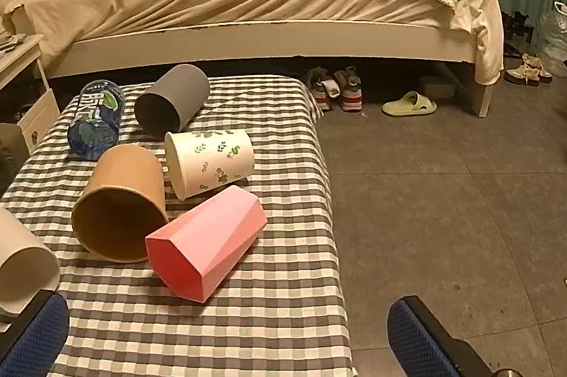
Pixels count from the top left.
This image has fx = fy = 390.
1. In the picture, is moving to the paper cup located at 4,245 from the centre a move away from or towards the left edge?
Towards.
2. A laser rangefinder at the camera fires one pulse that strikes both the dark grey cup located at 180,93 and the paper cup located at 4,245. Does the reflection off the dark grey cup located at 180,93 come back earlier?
No.
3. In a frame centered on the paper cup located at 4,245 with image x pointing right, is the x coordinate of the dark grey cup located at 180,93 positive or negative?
Positive.
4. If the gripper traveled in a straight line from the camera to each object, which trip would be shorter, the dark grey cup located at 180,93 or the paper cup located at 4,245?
The paper cup.
